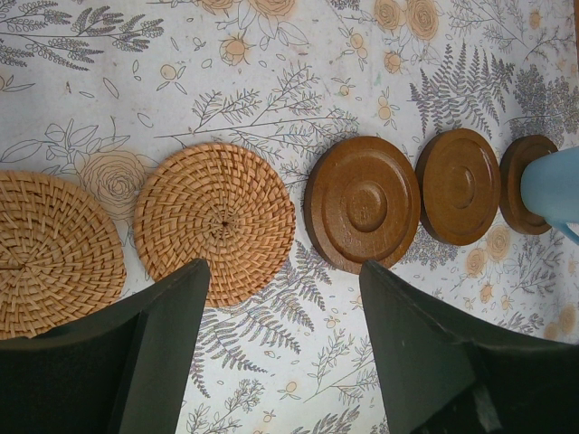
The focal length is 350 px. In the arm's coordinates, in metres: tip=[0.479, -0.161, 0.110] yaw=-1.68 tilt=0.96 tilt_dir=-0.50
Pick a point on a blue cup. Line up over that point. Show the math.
Blue cup: at (552, 185)
Where the gripper would land: (219, 248)
Offset right in the image ≈ 0.313 m
Offset up in the image ≈ 0.050 m
Image right, in the arm's axes = (cos(yaw), sin(yaw)) = (cos(-1.68), sin(-1.68)) = (-0.109, -0.994)
Image up, in the arm's axes = (-sin(yaw), cos(yaw)) = (0.994, -0.109)
Move = offset right × image right + offset up × image up = 0.313 × (-0.109, -0.994) + 0.050 × (0.994, -0.109) = (0.016, -0.317) m
New position = tip + move = (0.479, -0.161) + (0.016, -0.317) = (0.495, -0.478) m
Length of the move = √(0.016² + (-0.317)²) = 0.317 m
Lined up already (within 0.02 m)? 0.317 ≥ 0.02, so no
